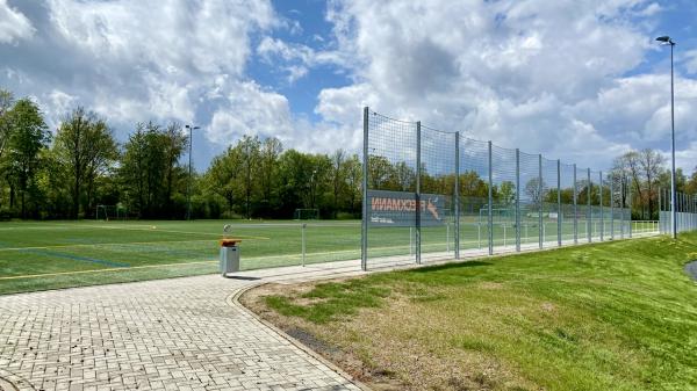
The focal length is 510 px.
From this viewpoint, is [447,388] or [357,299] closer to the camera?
[447,388]

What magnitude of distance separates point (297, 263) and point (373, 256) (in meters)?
2.50

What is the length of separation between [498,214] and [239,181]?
186ft

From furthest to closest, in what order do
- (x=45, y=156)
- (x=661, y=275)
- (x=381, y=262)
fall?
(x=45, y=156) > (x=661, y=275) > (x=381, y=262)

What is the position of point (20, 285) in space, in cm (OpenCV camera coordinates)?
(-599, 165, 927)

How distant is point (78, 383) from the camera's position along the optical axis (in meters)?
4.30

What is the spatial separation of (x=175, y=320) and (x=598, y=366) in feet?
17.5

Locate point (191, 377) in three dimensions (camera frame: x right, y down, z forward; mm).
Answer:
(-1407, 1630, 4543)

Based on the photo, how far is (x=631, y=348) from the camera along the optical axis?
722 cm

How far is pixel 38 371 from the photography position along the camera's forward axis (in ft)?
15.0

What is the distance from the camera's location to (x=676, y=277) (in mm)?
17438

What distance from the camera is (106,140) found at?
5966 cm

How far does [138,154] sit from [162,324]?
61129 millimetres

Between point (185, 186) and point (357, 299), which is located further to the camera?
point (185, 186)

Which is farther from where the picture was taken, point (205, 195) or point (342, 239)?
point (205, 195)

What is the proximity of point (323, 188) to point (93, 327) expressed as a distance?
69.0 metres

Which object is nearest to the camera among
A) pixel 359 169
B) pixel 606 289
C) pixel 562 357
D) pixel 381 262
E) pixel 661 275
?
pixel 562 357

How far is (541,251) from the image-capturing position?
18969 mm

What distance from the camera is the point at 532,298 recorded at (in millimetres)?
9156

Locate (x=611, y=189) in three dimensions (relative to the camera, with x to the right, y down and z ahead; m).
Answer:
(15.50, -0.34, 29.95)

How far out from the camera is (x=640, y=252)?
24234mm

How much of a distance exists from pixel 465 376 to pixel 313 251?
12785mm

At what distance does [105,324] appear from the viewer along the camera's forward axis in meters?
6.32
